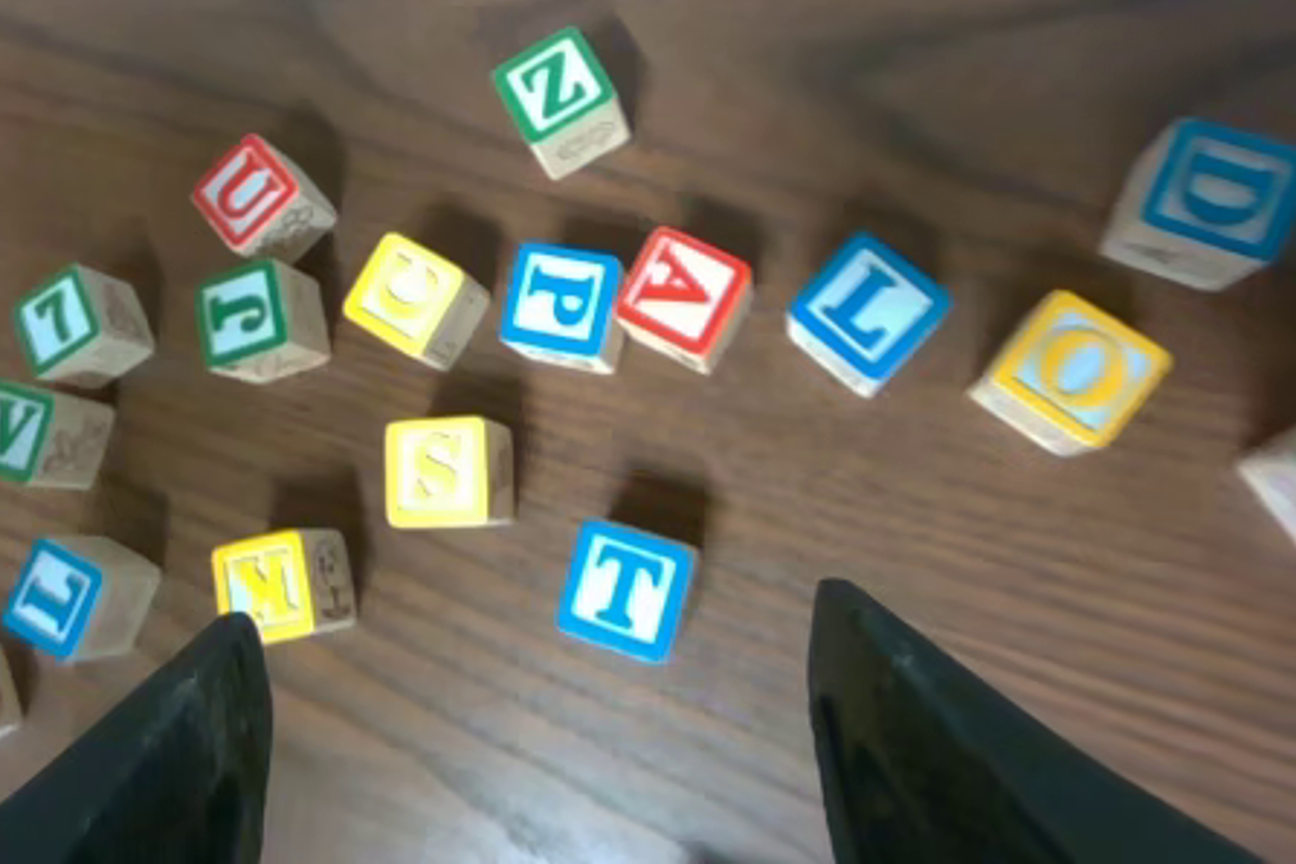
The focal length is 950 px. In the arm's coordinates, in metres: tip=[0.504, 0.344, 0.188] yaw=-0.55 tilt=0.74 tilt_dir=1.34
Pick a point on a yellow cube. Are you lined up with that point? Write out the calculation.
Yellow cube: pixel (1077, 372)
Where the gripper would land, going straight down: (681, 632)
Error right in the image ~ 0.100 m
Error up in the image ~ 0.063 m
Image right, in the arm's axes = (cos(yaw), sin(yaw)) = (cos(-0.55), sin(-0.55)) = (0.853, -0.523)
Image up, in the arm's axes = (-sin(yaw), cos(yaw)) = (0.523, 0.853)
Move = error right * image right + error up * image up = 0.100 * (0.853, -0.523) + 0.063 * (0.523, 0.853) = (0.118, 0.001) m
Target = tip + move = (0.504, 0.344) + (0.118, 0.001) = (0.622, 0.345) m
Length of the move = sqrt(0.118**2 + 0.001**2) = 0.118 m
Lined up (within 0.02 m)? 0.118 >= 0.02, so no
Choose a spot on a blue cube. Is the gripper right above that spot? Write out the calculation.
Blue cube: pixel (871, 308)
Where the gripper would land, going straight down: (681, 632)
Error right in the image ~ 0.054 m
Error up in the image ~ 0.082 m
Image right, in the arm's axes = (cos(yaw), sin(yaw)) = (cos(-0.55), sin(-0.55)) = (0.853, -0.523)
Image up, in the arm's axes = (-sin(yaw), cos(yaw)) = (0.523, 0.853)
Move = error right * image right + error up * image up = 0.054 * (0.853, -0.523) + 0.082 * (0.523, 0.853) = (0.089, 0.042) m
Target = tip + move = (0.504, 0.344) + (0.089, 0.042) = (0.593, 0.386) m
Length of the move = sqrt(0.089**2 + 0.042**2) = 0.098 m
Lined up (within 0.02 m)? 0.098 >= 0.02, so no
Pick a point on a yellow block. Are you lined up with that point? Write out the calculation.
Yellow block: pixel (407, 288)
Where the gripper would land, going straight down: (681, 632)
Error right in the image ~ -0.077 m
Error up in the image ~ 0.098 m
Image right, in the arm's axes = (cos(yaw), sin(yaw)) = (cos(-0.55), sin(-0.55)) = (0.853, -0.523)
Image up, in the arm's axes = (-sin(yaw), cos(yaw)) = (0.523, 0.853)
Move = error right * image right + error up * image up = -0.077 * (0.853, -0.523) + 0.098 * (0.523, 0.853) = (-0.014, 0.124) m
Target = tip + move = (0.504, 0.344) + (-0.014, 0.124) = (0.490, 0.468) m
Length of the move = sqrt((-0.014)**2 + 0.124**2) = 0.125 m
Lined up (within 0.02 m)? 0.125 >= 0.02, so no
